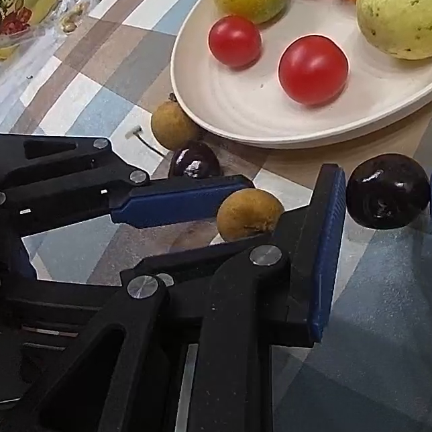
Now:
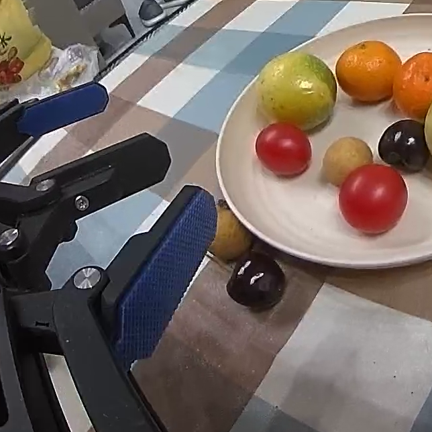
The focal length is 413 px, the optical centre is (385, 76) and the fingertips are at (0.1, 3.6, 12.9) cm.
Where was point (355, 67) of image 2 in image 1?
out of view
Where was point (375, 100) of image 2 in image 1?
out of view
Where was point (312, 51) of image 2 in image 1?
out of view
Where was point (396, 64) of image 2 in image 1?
out of view
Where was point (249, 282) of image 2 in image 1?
[185, 171]
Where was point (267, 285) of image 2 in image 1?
[201, 172]
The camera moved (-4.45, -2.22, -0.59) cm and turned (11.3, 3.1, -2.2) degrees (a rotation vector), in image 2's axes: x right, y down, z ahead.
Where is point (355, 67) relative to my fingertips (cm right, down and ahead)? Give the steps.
In image 1: out of view, so can't triangulate
Depth by eye ≈ 27.4 cm
Right of the camera = (x − centre x) × depth / focal length = (355 − 385) × 27.4 / 413 = -2.0 cm
Down from the camera = (y − centre y) × depth / focal length = (67 − 76) × 27.4 / 413 = -0.6 cm
From the fingertips = (right, down, depth) − fingertips = (-2.0, -0.6, 27.4) − (0.1, 3.6, 12.9) = (-2.1, -4.2, 14.5) cm
Between the fingers? no
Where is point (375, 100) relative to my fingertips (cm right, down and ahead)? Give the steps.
In image 1: out of view, so can't triangulate
Depth by eye ≈ 28.4 cm
Right of the camera = (x − centre x) × depth / focal length = (375 − 385) × 28.4 / 413 = -0.7 cm
Down from the camera = (y − centre y) × depth / focal length = (100 − 76) × 28.4 / 413 = 1.7 cm
From the fingertips = (right, down, depth) − fingertips = (-0.7, 1.7, 28.4) − (0.1, 3.6, 12.9) = (-0.8, -1.9, 15.5) cm
Between the fingers? no
